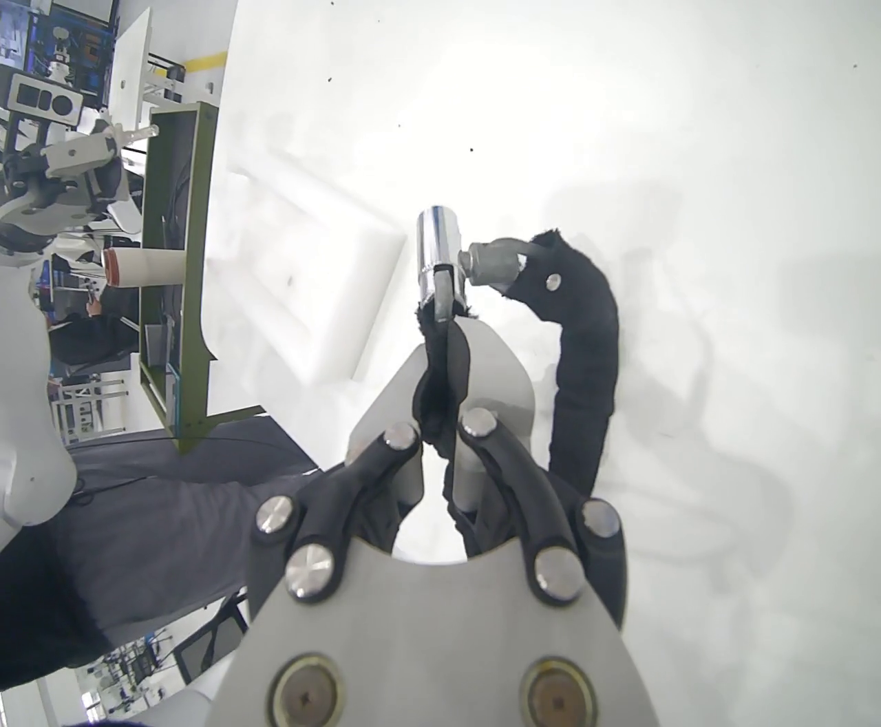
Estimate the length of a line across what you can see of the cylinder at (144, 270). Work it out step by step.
True size ≈ 7.3 cm
Edge pixels: (144, 248), (144, 286)
Size in the image = 286 - 248 = 38 px
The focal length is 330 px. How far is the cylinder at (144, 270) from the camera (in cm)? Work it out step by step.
Depth = focal length · true size / size in the image = 330 · 7.3 / 38 = 63.4 cm
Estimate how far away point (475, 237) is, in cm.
23.9
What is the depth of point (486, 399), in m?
0.09
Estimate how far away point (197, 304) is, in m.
0.63
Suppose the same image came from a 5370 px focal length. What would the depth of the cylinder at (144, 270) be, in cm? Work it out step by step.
Depth = focal length · true size / size in the image = 5370 · 7.3 / 38 = 1031.6 cm
